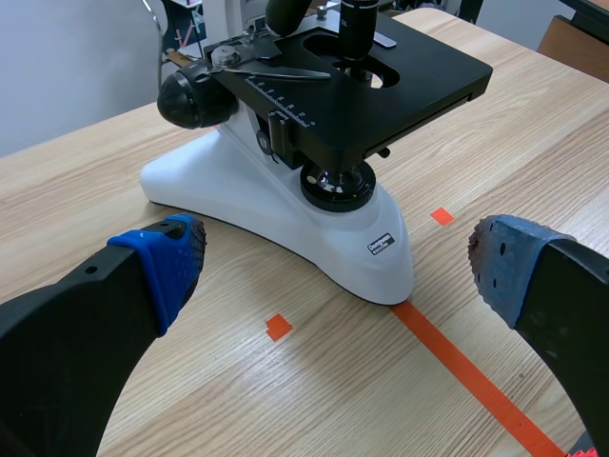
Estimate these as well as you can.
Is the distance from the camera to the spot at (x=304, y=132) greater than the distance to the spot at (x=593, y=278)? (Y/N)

Y.

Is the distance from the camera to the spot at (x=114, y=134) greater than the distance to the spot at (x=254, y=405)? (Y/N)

Y.

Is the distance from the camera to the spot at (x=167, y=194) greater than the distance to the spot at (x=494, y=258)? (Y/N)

Y.

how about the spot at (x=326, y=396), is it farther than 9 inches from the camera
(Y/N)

Y.

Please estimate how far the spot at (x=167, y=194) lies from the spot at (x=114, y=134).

My estimate is 7.0 inches.

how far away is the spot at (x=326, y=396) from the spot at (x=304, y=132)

I'd say 7.9 inches.

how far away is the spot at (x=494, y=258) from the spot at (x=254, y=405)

Estimated: 9.5 inches.

